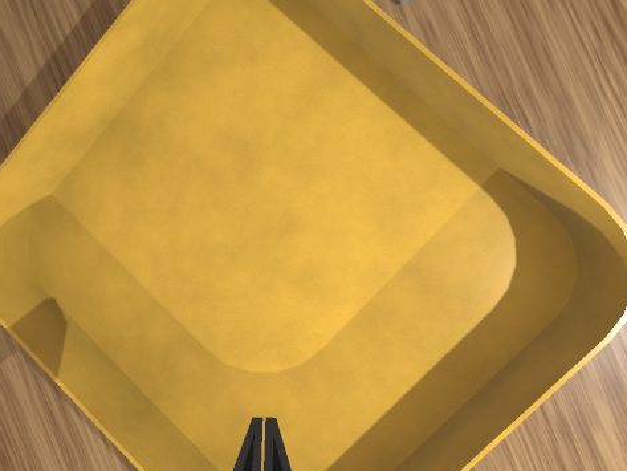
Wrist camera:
[request] Estimate depth: the bin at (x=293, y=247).
[reply] 281 mm.
[request] Is the bin within 36 mm of the gripper's line of approach? Write 1 for yes and 0 for no.
[reply] 1
[request] Up or down in my own frame, to aim at the surface at (x=361, y=162)?
[reply] Up.
